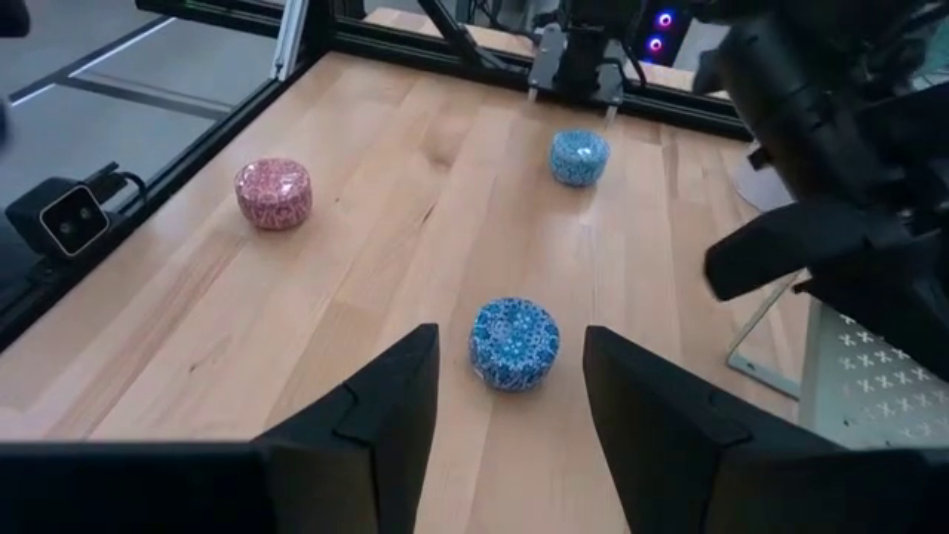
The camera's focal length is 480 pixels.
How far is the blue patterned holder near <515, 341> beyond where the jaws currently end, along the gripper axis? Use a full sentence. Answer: The remaining forward travel before the fingers are even with the blue patterned holder near <515, 341> is 0.191 meters.
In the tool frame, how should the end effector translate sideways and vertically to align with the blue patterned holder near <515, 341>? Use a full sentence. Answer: It's 0.018 meters to the right and 0.108 meters down in the gripper's frame.
